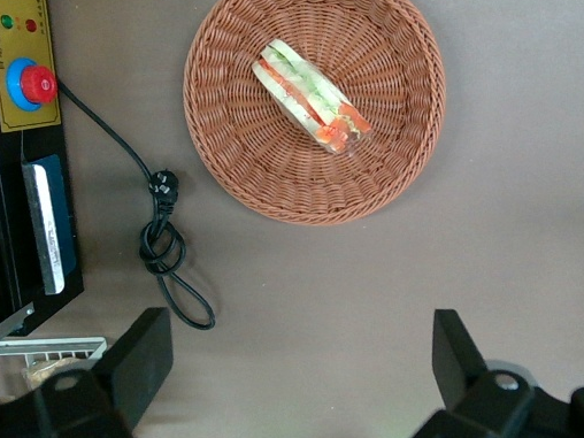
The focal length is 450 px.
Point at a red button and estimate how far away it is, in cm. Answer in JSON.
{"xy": [40, 84], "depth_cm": 49.3}
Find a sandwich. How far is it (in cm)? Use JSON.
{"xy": [310, 98], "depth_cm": 44.1}
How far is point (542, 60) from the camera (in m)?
0.53
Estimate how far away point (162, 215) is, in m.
0.57
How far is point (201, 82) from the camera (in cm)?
50.8
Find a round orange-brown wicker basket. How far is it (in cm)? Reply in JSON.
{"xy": [393, 121], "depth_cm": 53.8}
